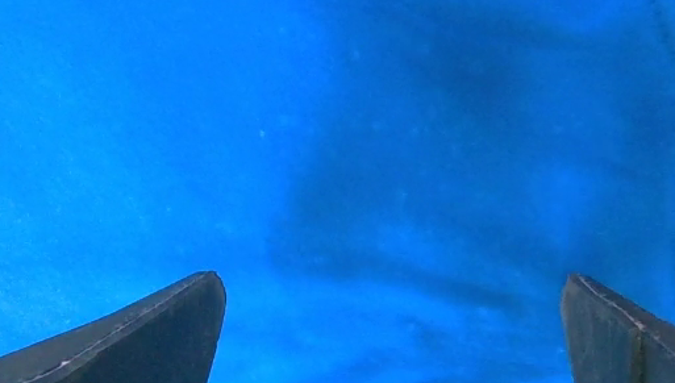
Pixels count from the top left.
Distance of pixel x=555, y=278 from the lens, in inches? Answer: 5.7 in
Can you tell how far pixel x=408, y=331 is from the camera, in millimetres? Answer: 164 mm
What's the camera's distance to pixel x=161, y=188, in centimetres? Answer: 18.2 cm
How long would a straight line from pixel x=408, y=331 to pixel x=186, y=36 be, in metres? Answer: 0.106 m
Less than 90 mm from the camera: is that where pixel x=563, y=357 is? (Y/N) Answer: N
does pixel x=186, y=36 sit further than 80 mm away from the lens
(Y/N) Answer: Y
